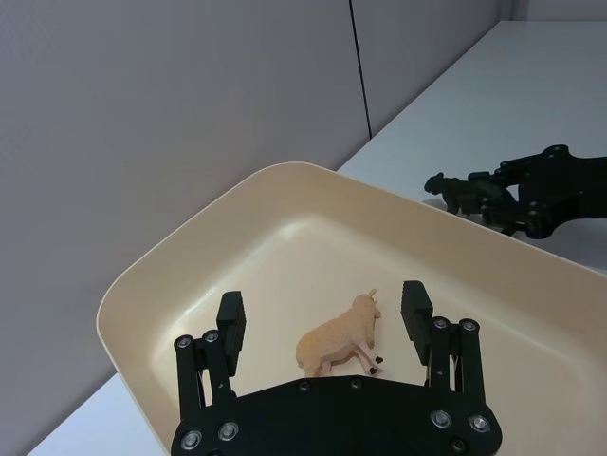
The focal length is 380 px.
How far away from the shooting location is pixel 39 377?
0.300m

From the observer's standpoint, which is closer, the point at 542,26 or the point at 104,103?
the point at 104,103

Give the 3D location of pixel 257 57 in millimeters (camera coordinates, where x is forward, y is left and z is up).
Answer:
(353, 45, 156)

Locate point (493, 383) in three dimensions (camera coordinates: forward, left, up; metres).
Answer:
(0.271, -0.138, -0.118)

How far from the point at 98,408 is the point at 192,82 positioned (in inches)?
11.41

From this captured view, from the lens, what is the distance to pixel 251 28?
33.8cm

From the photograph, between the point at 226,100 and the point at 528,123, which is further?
the point at 528,123

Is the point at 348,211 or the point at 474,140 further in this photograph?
the point at 474,140

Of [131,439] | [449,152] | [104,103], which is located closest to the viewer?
[104,103]

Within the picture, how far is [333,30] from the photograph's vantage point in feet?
1.361

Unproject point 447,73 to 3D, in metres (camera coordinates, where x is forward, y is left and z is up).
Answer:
(0.650, -0.249, 0.260)

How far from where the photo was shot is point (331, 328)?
0.294 meters

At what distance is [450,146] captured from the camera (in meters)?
0.493

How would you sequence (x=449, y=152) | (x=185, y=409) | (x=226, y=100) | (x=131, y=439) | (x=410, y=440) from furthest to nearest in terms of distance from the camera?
1. (x=449, y=152)
2. (x=226, y=100)
3. (x=131, y=439)
4. (x=185, y=409)
5. (x=410, y=440)

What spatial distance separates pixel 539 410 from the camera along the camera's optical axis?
252 millimetres

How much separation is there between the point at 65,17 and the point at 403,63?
0.441 metres

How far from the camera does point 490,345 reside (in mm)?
291

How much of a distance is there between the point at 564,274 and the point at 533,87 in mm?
424

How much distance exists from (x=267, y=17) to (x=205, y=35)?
7.1 centimetres

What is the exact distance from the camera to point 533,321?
0.284 m

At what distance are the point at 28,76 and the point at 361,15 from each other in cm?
35.3

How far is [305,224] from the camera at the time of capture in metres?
0.426

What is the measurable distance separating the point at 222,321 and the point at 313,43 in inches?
13.30
